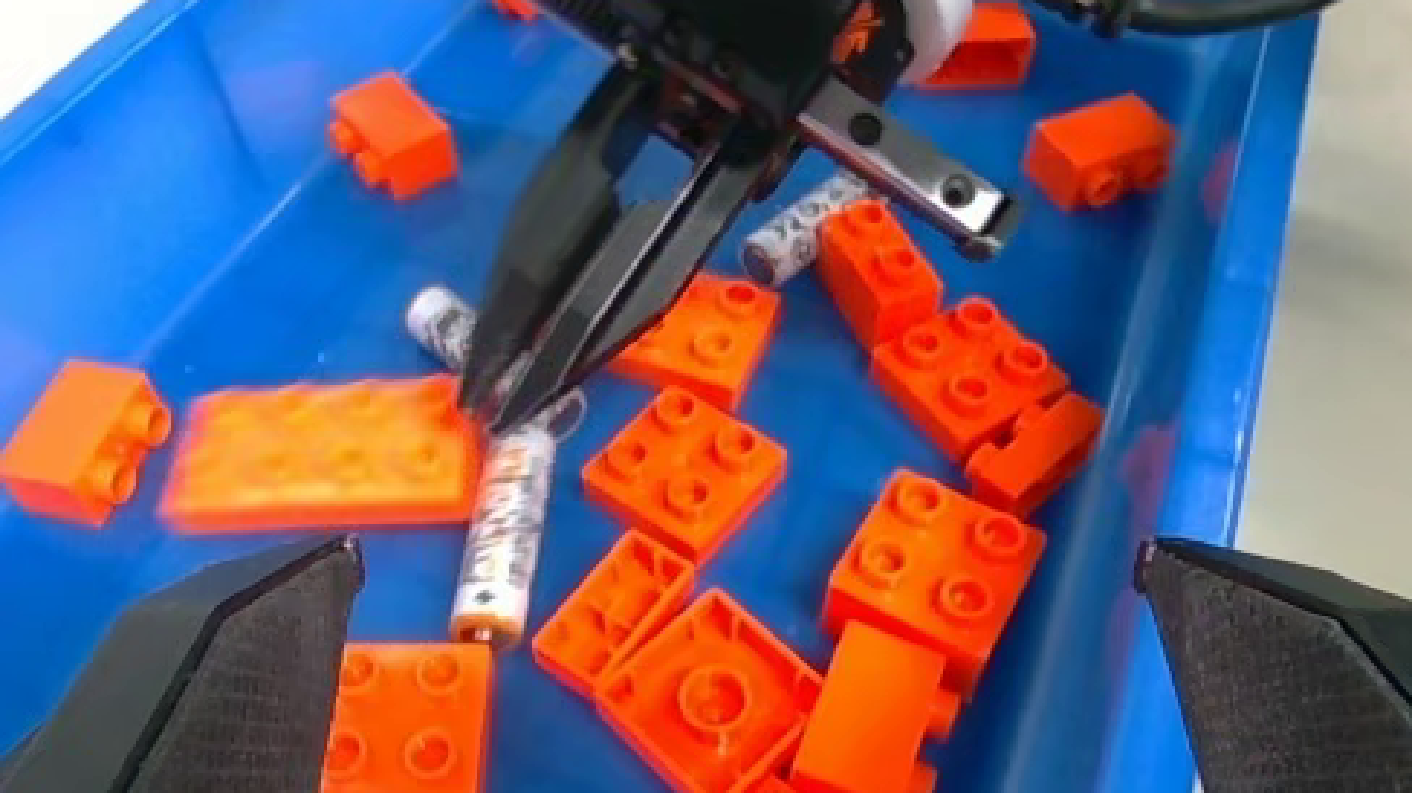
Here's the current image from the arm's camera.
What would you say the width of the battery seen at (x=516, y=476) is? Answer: Close to 1.4 cm.
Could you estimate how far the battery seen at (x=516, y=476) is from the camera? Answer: The depth is 22.6 cm.
